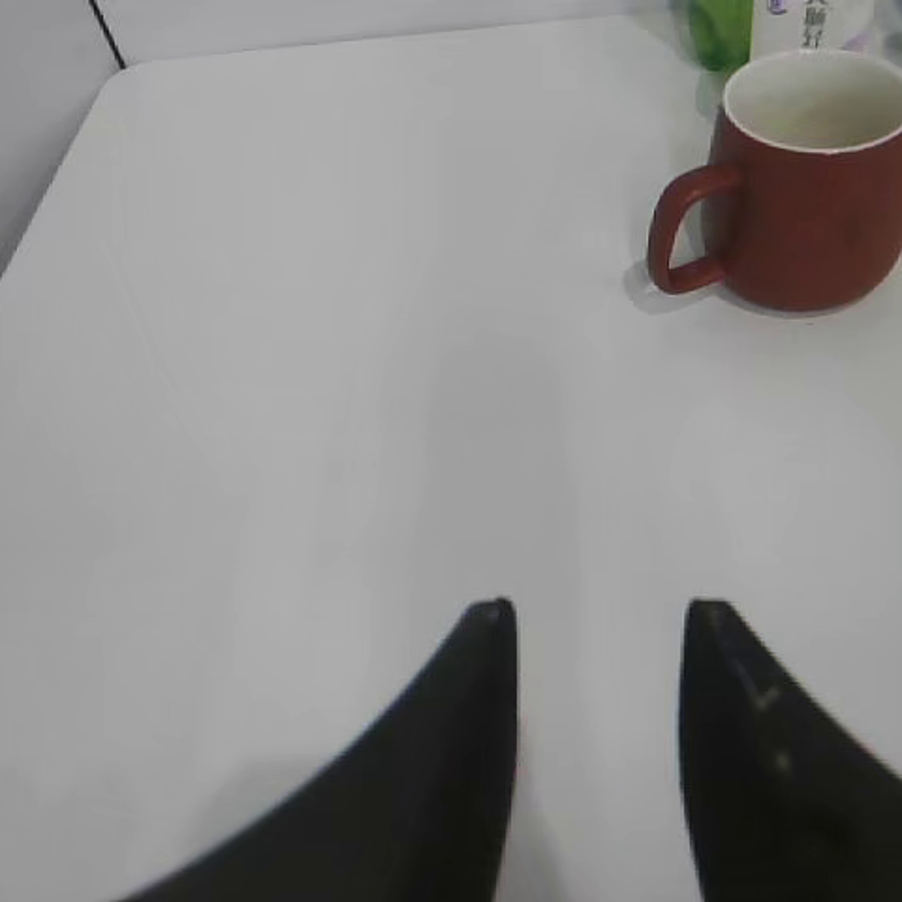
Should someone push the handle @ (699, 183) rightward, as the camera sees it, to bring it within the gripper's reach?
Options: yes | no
no
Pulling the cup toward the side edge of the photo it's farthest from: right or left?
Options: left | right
left
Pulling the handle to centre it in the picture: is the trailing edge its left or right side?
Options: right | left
right
